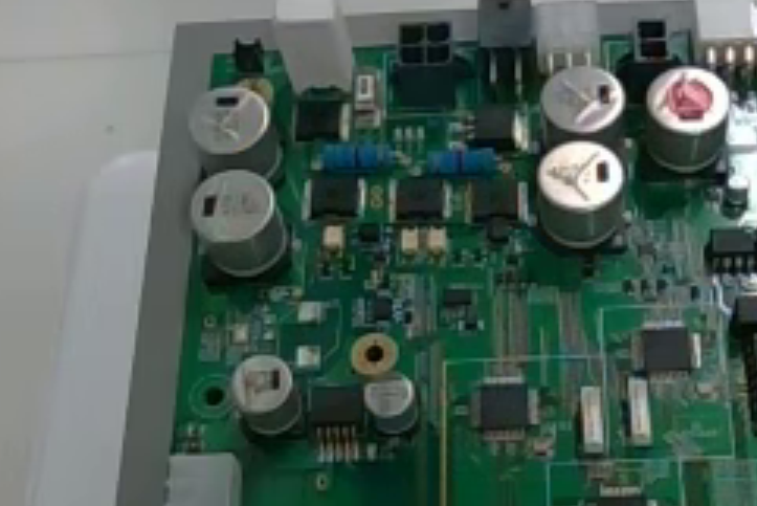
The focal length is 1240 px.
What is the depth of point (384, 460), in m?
0.244
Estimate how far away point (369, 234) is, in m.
0.266
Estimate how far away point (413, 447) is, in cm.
24.5
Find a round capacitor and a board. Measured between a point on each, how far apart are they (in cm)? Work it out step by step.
Round capacitor: at (686, 117), depth ≈ 25.7 cm
Board: at (629, 425), depth ≈ 24.5 cm
Difference across the image ≈ 6.5 cm
Depth difference = 25.7 - 24.5 = 1.2 cm
Total distance = √(difference across the image² + depth difference²) = √(6.5² + 1.2²) = 6.6 cm
